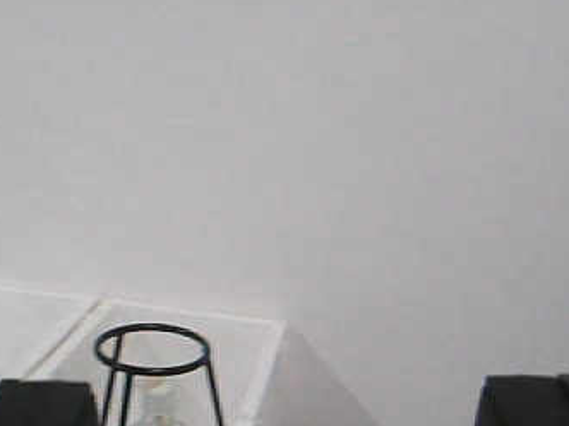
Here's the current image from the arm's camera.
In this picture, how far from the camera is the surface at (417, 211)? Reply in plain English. That's 671mm.
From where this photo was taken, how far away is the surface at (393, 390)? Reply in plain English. The surface at (393, 390) sits about 709mm away.
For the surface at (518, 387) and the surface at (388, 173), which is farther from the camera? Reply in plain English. The more distant is the surface at (388, 173).
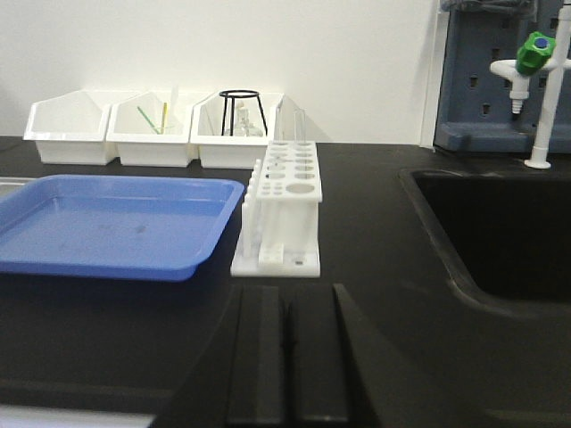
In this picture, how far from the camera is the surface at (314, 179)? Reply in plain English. That's 490mm.
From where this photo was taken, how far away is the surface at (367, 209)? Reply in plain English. The surface at (367, 209) sits about 655mm away.
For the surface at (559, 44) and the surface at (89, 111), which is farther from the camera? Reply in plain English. The more distant is the surface at (89, 111).
